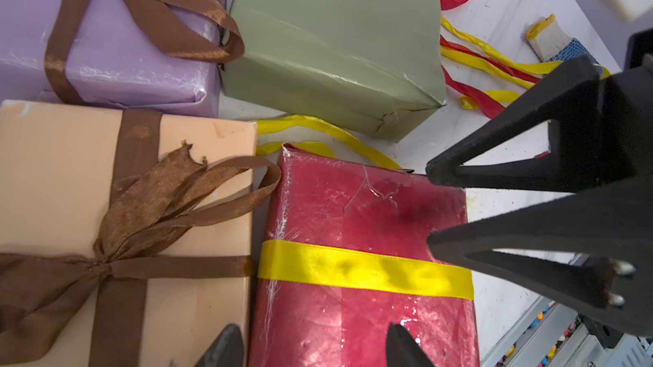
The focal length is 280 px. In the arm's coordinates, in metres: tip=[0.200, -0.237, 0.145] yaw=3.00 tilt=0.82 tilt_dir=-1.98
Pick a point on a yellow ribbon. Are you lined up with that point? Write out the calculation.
Yellow ribbon: pixel (291, 261)
Where the gripper would land, going straight down: (292, 319)
Gap right in the picture ~ -0.002 m
Gap up in the picture ~ 0.027 m
Picture right, in the arm's axes = (cos(yaw), sin(yaw)) = (cos(3.00), sin(3.00)) = (-0.990, 0.141)
Picture up, in the arm's axes = (-sin(yaw), cos(yaw)) = (-0.141, -0.990)
Move = gap right * picture right + gap up * picture up = -0.002 * (-0.990, 0.141) + 0.027 * (-0.141, -0.990) = (-0.002, -0.027) m
Goal = tip + move = (0.200, -0.237) + (-0.002, -0.027) = (0.198, -0.264) m
Distance to move = sqrt((-0.002)**2 + (-0.027)**2) = 0.027 m
Lined up (within 0.02 m)? 0.027 >= 0.02, so no
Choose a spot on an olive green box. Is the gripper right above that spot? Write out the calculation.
Olive green box: pixel (338, 19)
Where the gripper would land, going straight down: (292, 319)
Gap right in the picture ~ 0.030 m
Gap up in the picture ~ 0.197 m
Picture right, in the arm's axes = (cos(yaw), sin(yaw)) = (cos(3.00), sin(3.00)) = (-0.990, 0.141)
Picture up, in the arm's axes = (-sin(yaw), cos(yaw)) = (-0.141, -0.990)
Move = gap right * picture right + gap up * picture up = 0.030 * (-0.990, 0.141) + 0.197 * (-0.141, -0.990) = (-0.057, -0.191) m
Goal = tip + move = (0.200, -0.237) + (-0.057, -0.191) = (0.143, -0.428) m
Distance to move = sqrt((-0.057)**2 + (-0.191)**2) = 0.199 m
Lined up (within 0.02 m)? 0.199 >= 0.02, so no
